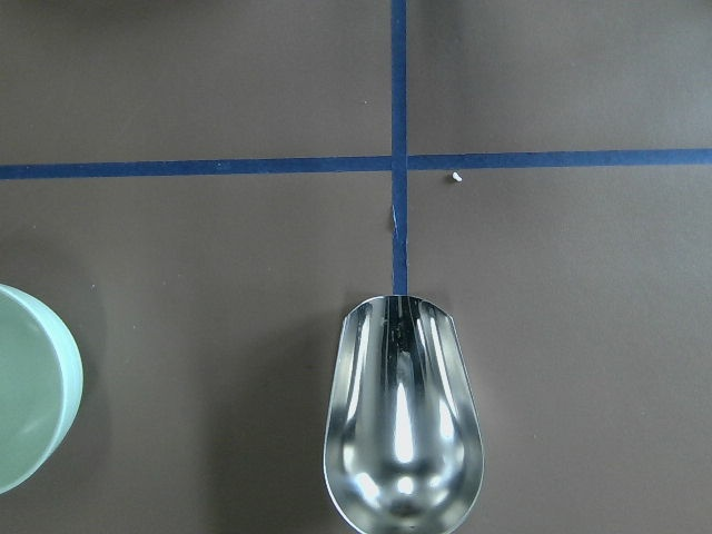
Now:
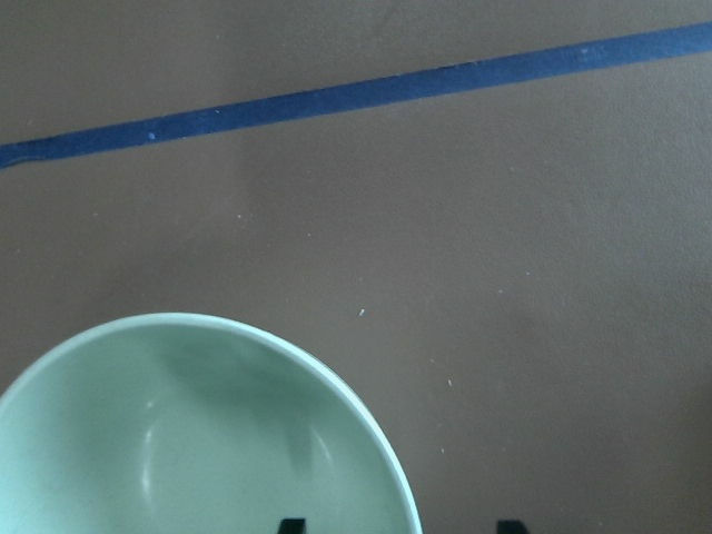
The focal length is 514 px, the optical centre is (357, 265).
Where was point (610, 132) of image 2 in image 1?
[225, 209]
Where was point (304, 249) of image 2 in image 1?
[65, 249]
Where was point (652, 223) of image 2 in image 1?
[239, 257]
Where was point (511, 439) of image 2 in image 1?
[159, 358]
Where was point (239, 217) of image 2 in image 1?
[33, 227]
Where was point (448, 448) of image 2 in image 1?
[128, 360]
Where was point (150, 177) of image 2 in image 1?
out of view
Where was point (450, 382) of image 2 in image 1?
[132, 326]
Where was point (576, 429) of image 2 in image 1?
[191, 356]
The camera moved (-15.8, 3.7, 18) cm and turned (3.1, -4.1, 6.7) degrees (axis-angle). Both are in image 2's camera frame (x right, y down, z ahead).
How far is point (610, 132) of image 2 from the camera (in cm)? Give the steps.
Same point in image 1: (225, 209)
Lens distortion: small
Without the rotation = (225, 209) rotated by (-3.1, 4.1, -6.7) degrees = (260, 251)
Shift in x = 260 - 610 = -350 px
Pixels from centre = 260 - 357 = -97 px
Depth = (focal length × move right - pixels from centre × move ahead) / shift = (514 × (-15.8) - (-97) × 18) / (-350) = (-8121.2 - (-1746)) / (-350) = -6375.2 / (-350) = 18.2 cm
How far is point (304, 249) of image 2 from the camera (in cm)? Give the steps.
Same point in image 1: (65, 249)
Lens distortion: small
Without the rotation = (65, 249) rotated by (-3.1, 4.1, -6.7) degrees = (113, 308)
Shift in x = 113 - 304 = -191 px
Pixels from centre = 113 - 357 = -244 px
Depth = (focal length × move right - pixels from centre × move ahead) / shift = (514 × (-15.8) - (-244) × 18) / (-191) = (-8121.2 - (-4392)) / (-191) = -3729.2 / (-191) = 19.5 cm
